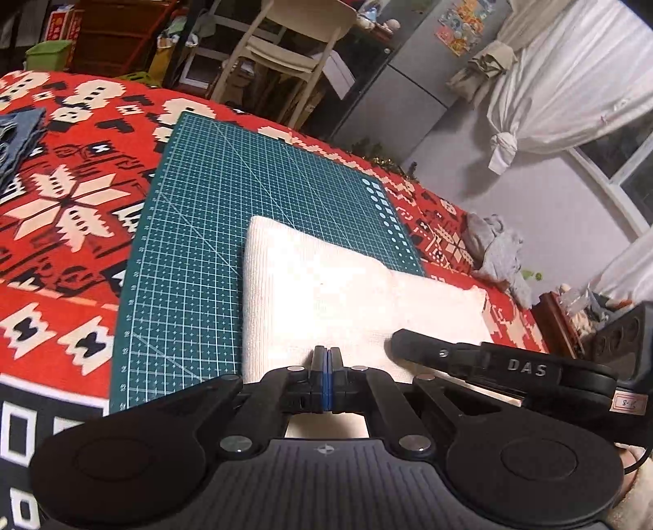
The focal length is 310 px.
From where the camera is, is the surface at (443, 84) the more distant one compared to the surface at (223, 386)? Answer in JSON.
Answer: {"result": true}
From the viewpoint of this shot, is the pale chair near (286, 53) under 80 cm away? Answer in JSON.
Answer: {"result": false}
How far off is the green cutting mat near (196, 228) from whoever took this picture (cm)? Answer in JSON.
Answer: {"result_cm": 20.6}
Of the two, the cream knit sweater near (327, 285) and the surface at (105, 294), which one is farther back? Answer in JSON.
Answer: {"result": "cream knit sweater near (327, 285)"}
